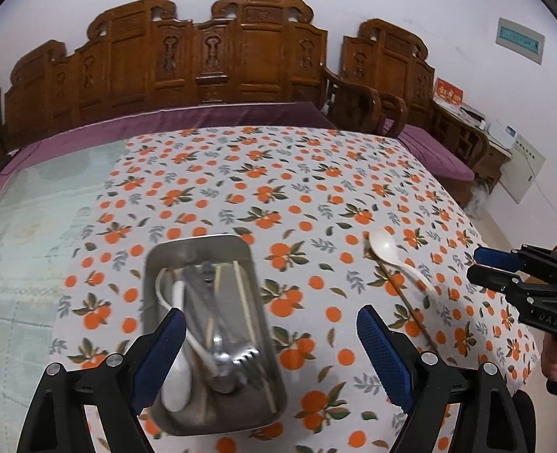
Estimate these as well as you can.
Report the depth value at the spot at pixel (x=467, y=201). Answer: ~43.7 inches
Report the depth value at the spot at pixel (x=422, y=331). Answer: ~10.6 inches
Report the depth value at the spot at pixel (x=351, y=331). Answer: ~10.5 inches
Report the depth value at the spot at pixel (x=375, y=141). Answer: ~27.2 inches
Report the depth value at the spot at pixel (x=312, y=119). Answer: ~40.2 inches
